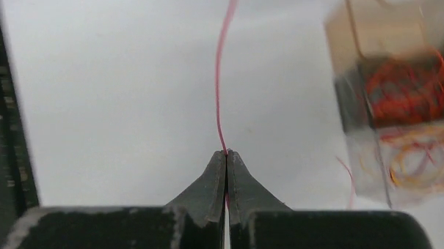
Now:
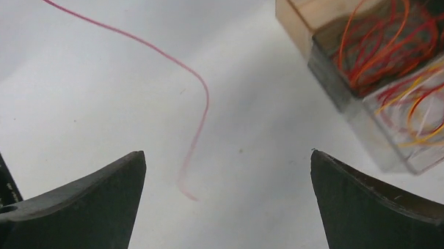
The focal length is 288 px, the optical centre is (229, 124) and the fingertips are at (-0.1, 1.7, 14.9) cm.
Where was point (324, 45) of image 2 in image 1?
[363, 72]
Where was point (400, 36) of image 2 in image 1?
[418, 92]
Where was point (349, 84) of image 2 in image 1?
[372, 115]
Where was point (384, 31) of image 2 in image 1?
[407, 83]
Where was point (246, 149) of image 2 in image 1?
[254, 130]
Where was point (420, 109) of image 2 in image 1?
[403, 156]
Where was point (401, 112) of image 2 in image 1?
[391, 152]
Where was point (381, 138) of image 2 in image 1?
[373, 167]
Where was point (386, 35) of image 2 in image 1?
[408, 86]
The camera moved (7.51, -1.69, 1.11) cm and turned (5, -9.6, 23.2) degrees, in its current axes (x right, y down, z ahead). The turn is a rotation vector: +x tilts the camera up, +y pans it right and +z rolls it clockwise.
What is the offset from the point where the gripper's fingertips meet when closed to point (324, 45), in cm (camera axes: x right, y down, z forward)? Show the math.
Same point in image 1: (363, 72)
Lens distortion: small
Without the rotation = (363, 72) rotated by (-5, 9.6, -23.2) degrees = (392, 32)
Shift in x = 392 − 324 = 68 px
Pixels from centre = 392 − 229 = 163 px
Depth = (focal length × move right − pixels from centre × move ahead) ÷ shift = (288 × 7.51 − 163 × 1.11) ÷ 68 = (2162.88 − 180.93) ÷ 68 = 1981.95 ÷ 68 = 29.1 cm
Right of the camera = (x − centre x) × depth ÷ focal length = (324 − 229) × 29.1 ÷ 288 = 9.6 cm
Down from the camera = (y − centre y) × depth ÷ focal length = (45 − 124) × 29.1 ÷ 288 = -8.0 cm
Offset = (right, down, depth) − fingertips = (9.6, -8.0, 29.1) − (-0.1, 1.7, 14.9) = (9.7, -9.7, 14.2) cm
Between the fingers? no
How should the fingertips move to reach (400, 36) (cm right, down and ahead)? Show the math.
Same point in image 1: (418, 92)
Lens distortion: small
Without the rotation = (418, 92) rotated by (-5, 9.6, -23.2) degrees = (463, 24)
Shift in x = 463 − 400 = 63 px
Pixels from centre = 463 − 229 = 234 px
Depth = (focal length × move right − pixels from centre × move ahead) ÷ shift = (288 × 7.51 − 234 × 1.11) ÷ 63 = (2162.88 − 259.74) ÷ 63 = 1903.14 ÷ 63 = 30.2 cm
Right of the camera ≈ 18.2 cm
Down from the camera ≈ -9.5 cm
Offset = (right, down, depth) − fingertips = (18.2, -9.5, 30.2) − (-0.1, 1.7, 14.9) = (18.3, -11.2, 15.3) cm
Between the fingers? no
